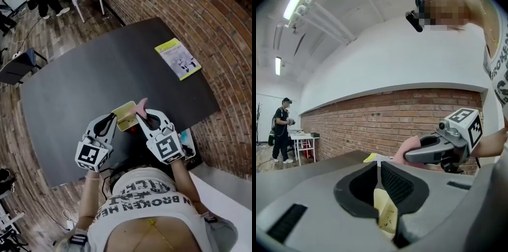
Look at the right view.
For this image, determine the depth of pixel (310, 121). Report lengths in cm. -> 177 cm.
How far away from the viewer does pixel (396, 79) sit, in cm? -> 57 cm.
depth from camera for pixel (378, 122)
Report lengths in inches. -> 31 in.
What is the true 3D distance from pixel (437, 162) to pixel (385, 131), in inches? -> 25 in.
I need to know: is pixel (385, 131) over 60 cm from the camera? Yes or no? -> Yes.
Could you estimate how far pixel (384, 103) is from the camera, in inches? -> 30 in.
